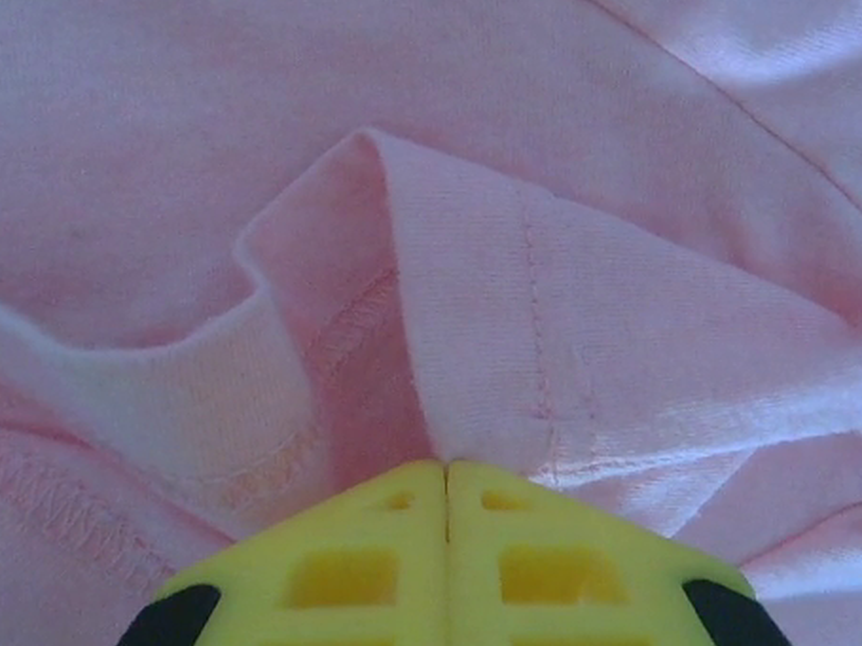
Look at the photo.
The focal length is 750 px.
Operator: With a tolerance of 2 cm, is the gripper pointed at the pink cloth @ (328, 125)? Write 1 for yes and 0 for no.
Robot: 0
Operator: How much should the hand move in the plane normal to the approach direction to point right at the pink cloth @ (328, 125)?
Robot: You'd move 1.6 cm to the left and 3.9 cm up.
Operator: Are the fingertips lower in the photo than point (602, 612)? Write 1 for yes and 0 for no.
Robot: 0.
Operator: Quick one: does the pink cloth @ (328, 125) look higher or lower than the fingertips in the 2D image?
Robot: The pink cloth @ (328, 125) is higher in the 2D image.
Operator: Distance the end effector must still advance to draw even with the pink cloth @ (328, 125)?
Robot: I'd say 3.0 cm.
